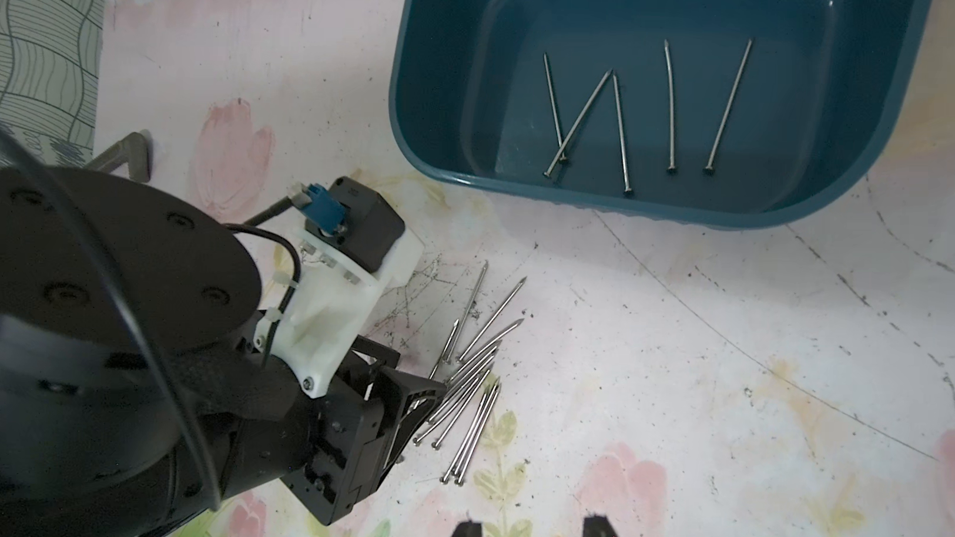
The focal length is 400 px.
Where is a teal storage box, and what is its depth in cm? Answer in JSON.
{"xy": [433, 93], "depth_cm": 25.7}
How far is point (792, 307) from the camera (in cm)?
21.7
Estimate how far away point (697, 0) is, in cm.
23.3
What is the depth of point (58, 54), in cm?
47.3
